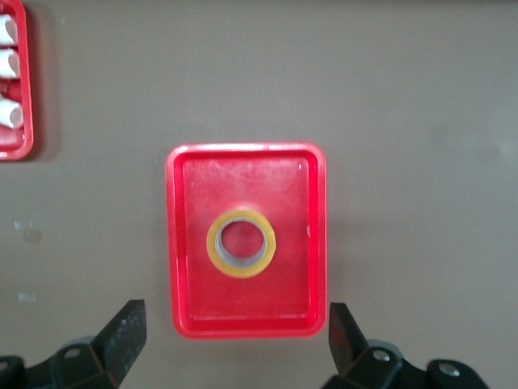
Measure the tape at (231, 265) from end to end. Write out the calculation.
Real size: about 11.3 cm
Edge pixels: (241, 207), (241, 277)
Size in pixels = 277 - 207 = 70 px
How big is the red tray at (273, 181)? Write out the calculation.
Real size: about 32.9 cm
Edge pixels: (245, 144), (248, 337)
Size in pixels = sqrt((248 - 245)^2 + (337 - 144)^2) = 193 px
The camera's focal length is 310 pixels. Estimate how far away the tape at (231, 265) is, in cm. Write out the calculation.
Depth = focal length * real size / size in pixels = 310 * 11.3 / 70 = 50.0 cm
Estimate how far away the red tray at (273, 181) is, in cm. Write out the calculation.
Depth = focal length * real size / size in pixels = 310 * 32.9 / 193 = 52.8 cm
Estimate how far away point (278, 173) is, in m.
0.547
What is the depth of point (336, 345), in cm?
13.4
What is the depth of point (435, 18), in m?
0.531
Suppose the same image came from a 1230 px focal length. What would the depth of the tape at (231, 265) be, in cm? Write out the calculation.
Depth = focal length * real size / size in pixels = 1230 * 11.3 / 70 = 198.6 cm
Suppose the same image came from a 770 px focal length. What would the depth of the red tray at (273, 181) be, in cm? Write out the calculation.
Depth = focal length * real size / size in pixels = 770 * 32.9 / 193 = 131.3 cm
